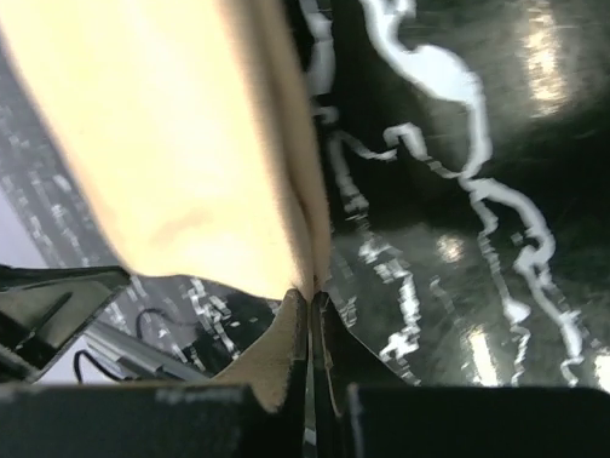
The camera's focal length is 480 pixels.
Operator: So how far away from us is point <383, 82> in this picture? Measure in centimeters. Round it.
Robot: 13 centimeters
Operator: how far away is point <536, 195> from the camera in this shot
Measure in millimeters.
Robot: 115 millimeters
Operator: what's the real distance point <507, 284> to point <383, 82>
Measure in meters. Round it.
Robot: 0.07 meters
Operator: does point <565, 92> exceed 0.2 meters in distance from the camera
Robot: nope
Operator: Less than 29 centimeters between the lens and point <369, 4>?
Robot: yep
